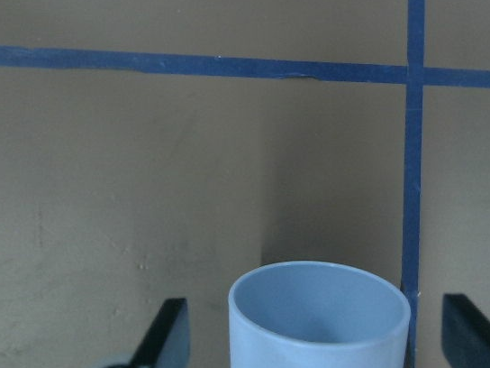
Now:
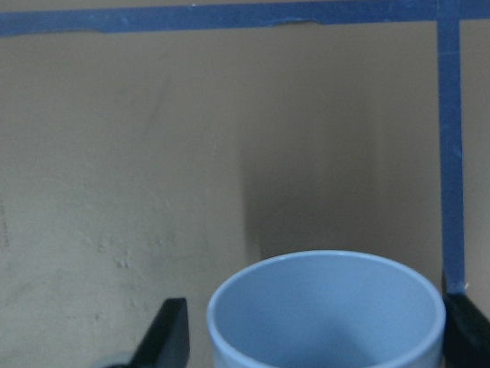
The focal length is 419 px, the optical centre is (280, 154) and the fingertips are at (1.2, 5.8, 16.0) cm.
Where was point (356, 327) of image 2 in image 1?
[334, 324]
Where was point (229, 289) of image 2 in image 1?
[242, 284]
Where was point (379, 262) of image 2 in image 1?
[355, 271]
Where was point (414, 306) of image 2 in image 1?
[381, 307]
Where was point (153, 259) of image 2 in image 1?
[168, 263]
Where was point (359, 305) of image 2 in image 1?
[338, 306]
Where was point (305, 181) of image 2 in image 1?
[298, 204]
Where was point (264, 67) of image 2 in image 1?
[272, 110]
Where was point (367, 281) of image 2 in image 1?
[346, 286]
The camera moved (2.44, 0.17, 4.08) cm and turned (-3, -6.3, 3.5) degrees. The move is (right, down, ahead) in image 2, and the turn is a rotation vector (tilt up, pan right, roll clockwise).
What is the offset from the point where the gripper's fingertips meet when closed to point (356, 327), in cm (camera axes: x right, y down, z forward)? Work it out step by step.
In image 1: (334, 324)
Lens distortion: small
With the camera's turn undone = (334, 324) rotated by (3, 6.3, -3.5) degrees = (390, 297)
Disparity in x = 390 - 356 = 34 px
Pixels from centre = 390 - 280 = 110 px
Depth = (focal length * move right - pixels from centre * move ahead) / disparity = (419 * 2.44 - 110 * 4.08) / 34 = (1022.36 - 448.8) / 34 = 573.56 / 34 = 16.9 cm
Right of the camera = (x - centre x) * depth / focal length = (356 - 280) * 16.9 / 419 = 3.1 cm
Down from the camera = (y - centre y) * depth / focal length = (327 - 154) * 16.9 / 419 = 7.0 cm
From the fingertips = (right, down, depth) - fingertips = (3.1, 7.0, 16.9) - (1.2, 5.8, 16.0) = (1.9, 1.2, 0.9) cm
Would the fingertips close on that exact spot? maybe
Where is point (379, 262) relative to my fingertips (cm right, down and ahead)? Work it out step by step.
In image 1: (355, 271)
Lens distortion: small
With the camera's turn undone = (355, 271) rotated by (3, 6.3, -3.5) degrees = (409, 244)
Disparity in x = 409 - 379 = 30 px
Pixels from centre = 409 - 280 = 129 px
Depth = (focal length * move right - pixels from centre * move ahead) / disparity = (419 * 2.44 - 129 * 4.08) / 30 = (1022.36 - 526.32) / 30 = 496.04 / 30 = 16.5 cm
Right of the camera = (x - centre x) * depth / focal length = (379 - 280) * 16.5 / 419 = 3.9 cm
Down from the camera = (y - centre y) * depth / focal length = (262 - 154) * 16.5 / 419 = 4.3 cm
From the fingertips = (right, down, depth) - fingertips = (3.9, 4.3, 16.5) - (1.2, 5.8, 16.0) = (2.7, -1.5, 0.5) cm
Would the fingertips close on that exact spot? maybe
